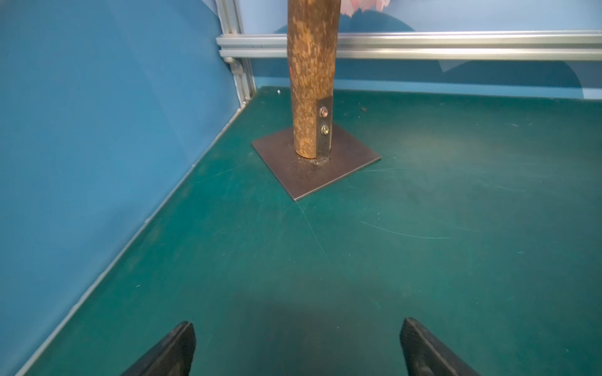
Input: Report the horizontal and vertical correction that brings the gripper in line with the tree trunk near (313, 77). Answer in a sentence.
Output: Lining up the fingers on the tree trunk near (313, 77) means moving them 0.6 inches right and 3.6 inches up.
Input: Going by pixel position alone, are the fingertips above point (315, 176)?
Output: No.
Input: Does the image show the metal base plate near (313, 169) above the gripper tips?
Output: Yes.
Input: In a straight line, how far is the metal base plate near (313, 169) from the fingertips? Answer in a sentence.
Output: The distance from the fingertips to the metal base plate near (313, 169) is 8.6 inches.
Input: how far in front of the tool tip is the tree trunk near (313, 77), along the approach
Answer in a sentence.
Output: Looking down the gripper's axis, the fingertips are behind the tree trunk near (313, 77) by 7.6 inches.
